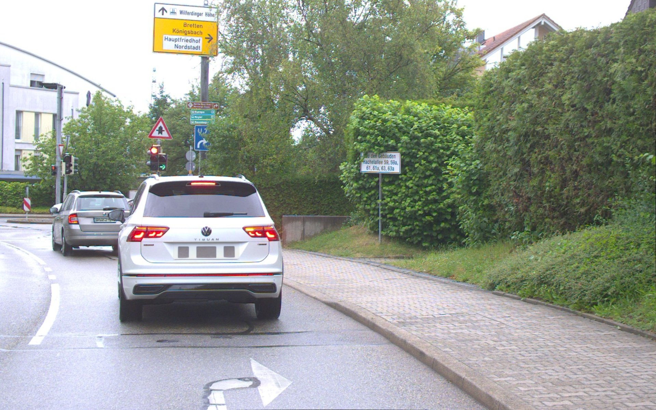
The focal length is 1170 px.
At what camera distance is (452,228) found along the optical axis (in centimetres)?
2391

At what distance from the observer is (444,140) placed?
77.8 ft

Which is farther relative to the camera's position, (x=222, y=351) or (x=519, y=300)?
(x=519, y=300)

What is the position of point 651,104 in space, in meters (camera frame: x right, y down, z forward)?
(3.89, -1.15, 13.98)

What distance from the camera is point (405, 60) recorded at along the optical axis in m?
32.4

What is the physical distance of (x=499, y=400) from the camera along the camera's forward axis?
8.01 m

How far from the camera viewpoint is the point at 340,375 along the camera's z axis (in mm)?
9565

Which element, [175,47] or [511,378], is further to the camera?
[175,47]

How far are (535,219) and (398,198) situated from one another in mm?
6321

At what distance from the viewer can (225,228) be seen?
40.3 ft

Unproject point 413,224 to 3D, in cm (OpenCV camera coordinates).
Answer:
(181, 49, 2415)

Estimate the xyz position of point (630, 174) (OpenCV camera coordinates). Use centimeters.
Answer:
(391, -34, 1502)

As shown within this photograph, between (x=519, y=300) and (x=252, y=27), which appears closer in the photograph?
(x=519, y=300)

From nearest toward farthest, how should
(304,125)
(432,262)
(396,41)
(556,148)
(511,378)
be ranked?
(511,378) < (556,148) < (432,262) < (396,41) < (304,125)

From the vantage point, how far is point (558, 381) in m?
8.62

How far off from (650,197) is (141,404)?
768 centimetres

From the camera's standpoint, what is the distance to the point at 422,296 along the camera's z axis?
16008 mm

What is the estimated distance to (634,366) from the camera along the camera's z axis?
9378mm

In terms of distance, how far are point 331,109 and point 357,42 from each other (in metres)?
3.47

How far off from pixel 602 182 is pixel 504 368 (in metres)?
6.92

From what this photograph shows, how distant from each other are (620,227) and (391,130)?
8.99 meters

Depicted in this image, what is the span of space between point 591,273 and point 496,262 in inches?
214

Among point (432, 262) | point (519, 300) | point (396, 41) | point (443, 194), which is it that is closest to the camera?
point (519, 300)
